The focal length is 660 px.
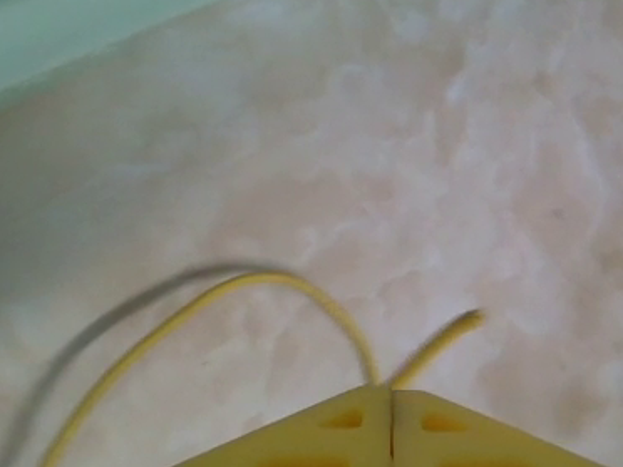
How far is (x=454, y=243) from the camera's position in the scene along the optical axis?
230 mm

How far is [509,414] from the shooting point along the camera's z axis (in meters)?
0.231

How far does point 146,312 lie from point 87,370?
1.9 centimetres

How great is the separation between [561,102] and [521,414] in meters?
0.133

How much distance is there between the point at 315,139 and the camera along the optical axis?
207 millimetres

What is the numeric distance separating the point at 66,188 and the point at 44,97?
0.076 feet

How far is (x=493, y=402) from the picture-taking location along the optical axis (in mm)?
228

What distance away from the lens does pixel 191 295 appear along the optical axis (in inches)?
7.09

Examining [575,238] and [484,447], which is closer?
[484,447]

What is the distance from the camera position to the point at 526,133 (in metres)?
0.260

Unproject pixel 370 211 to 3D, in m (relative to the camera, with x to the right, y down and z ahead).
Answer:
(0.020, -0.007, 0.214)

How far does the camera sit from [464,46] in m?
0.250

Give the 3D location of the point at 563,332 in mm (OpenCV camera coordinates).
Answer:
(99, 39, 252)

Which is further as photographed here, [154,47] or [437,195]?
[437,195]

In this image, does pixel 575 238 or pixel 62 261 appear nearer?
pixel 62 261

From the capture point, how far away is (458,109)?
9.52 inches

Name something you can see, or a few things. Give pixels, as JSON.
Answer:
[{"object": "thin yellow wire", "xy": [432, 352]}]

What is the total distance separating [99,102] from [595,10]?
0.242 m
